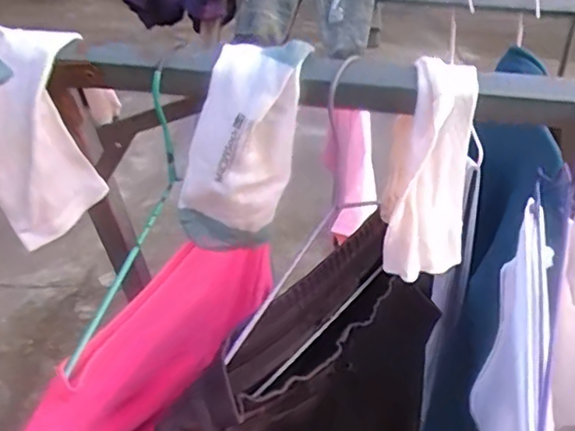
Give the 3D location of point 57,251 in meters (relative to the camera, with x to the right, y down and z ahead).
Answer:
(-0.877, 0.138, 2.295)

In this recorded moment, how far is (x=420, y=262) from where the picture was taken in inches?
17.46

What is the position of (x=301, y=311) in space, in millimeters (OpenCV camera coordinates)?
(11, 75, 471)

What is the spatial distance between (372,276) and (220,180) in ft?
0.681

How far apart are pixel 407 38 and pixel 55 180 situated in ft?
2.174

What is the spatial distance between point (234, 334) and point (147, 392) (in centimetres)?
12.1

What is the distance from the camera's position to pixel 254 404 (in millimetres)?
401

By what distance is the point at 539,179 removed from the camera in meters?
0.638

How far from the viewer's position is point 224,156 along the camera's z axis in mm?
411

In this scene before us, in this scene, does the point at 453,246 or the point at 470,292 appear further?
the point at 470,292

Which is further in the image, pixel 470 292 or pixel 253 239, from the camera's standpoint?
pixel 470 292

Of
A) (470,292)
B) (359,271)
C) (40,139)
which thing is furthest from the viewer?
(470,292)

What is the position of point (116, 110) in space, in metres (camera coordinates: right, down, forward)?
(-0.140, -0.086, 0.492)

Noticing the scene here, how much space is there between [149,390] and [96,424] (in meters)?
0.073

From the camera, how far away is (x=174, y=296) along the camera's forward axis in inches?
18.45

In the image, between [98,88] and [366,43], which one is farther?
[366,43]

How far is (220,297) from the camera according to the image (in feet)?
1.869

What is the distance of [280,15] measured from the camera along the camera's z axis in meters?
0.873

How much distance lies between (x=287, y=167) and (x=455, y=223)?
12.9 cm

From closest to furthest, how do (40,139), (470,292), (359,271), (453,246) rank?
(40,139), (453,246), (359,271), (470,292)

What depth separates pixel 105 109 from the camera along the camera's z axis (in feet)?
1.574

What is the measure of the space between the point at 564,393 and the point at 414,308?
0.600 feet

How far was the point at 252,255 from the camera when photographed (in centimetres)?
63.1
